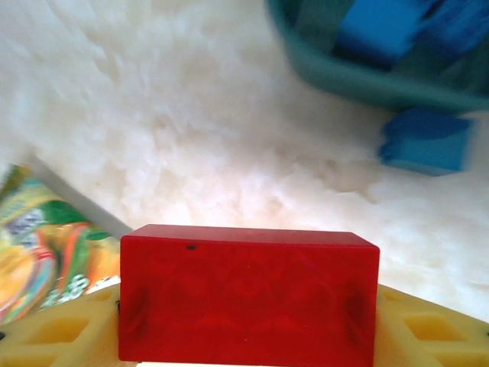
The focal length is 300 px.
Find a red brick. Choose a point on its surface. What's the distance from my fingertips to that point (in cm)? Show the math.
Where the fingertips would meet: at (246, 300), depth ≈ 9.3 cm
Red brick: at (248, 294), depth ≈ 7.1 cm
Ahead = object depth - fingertip depth = 7.1 - 9.3 = -2.2 cm
Right of the fingertips ≈ 0.0 cm
Down from the fingertips ≈ -1.0 cm
Straight-line distance = √(ahead² + right² + down²) = √((-2.2)² + 0.0² + (-1.0)²) = 2.4 cm
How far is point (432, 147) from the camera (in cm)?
17.3
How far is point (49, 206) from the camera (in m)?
0.21
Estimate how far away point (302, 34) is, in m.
0.21
